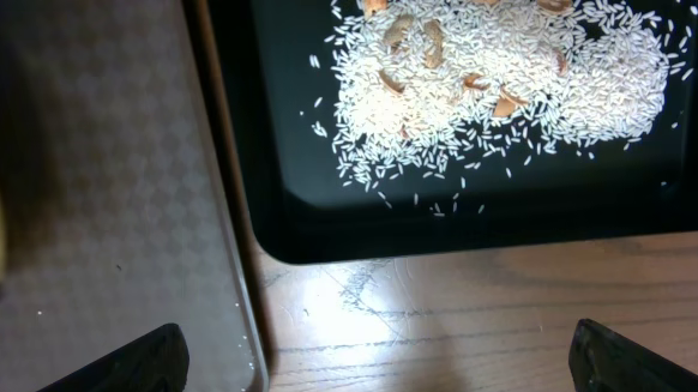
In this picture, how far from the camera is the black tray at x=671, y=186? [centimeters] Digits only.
23.9
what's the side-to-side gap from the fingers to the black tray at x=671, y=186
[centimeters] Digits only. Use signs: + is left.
-18.6
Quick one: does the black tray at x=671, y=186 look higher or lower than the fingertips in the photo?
higher
